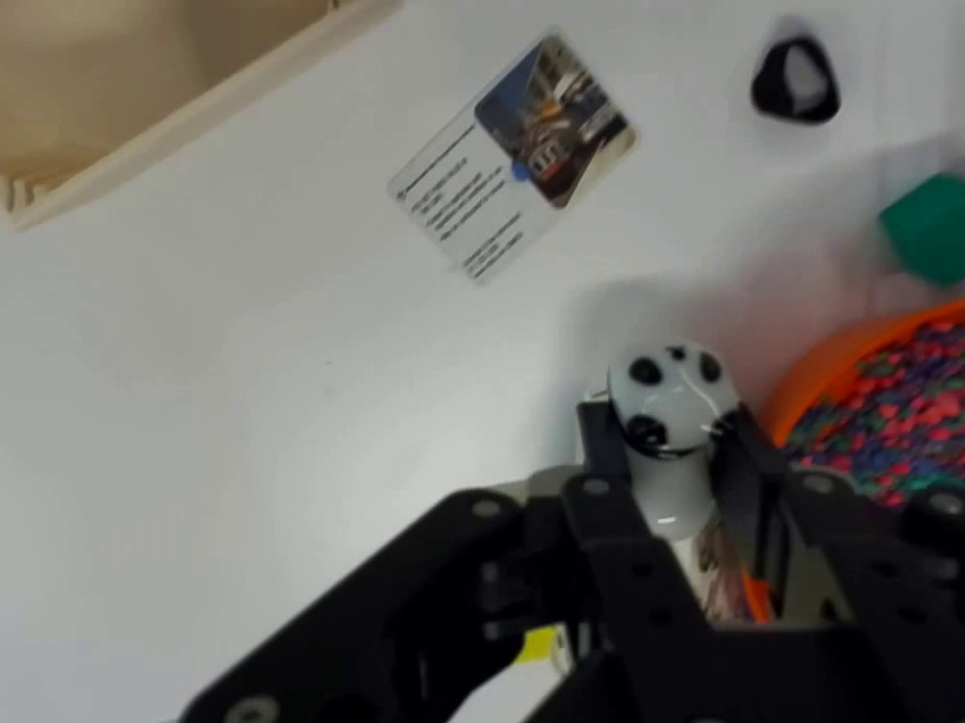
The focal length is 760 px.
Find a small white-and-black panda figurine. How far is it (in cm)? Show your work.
Location: (670, 386)
Edge pixels: (661, 345), (705, 523)
Apparent span = sqrt((705 - 661)^2 + (523 - 345)^2) = 183 px
True span ≈ 4.0 cm
Distance from the camera = focal length * true span / apparent span = 760 * 4.0 / 183 = 16.6 cm
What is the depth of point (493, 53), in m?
0.275
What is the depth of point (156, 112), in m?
0.270
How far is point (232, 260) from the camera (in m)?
0.293
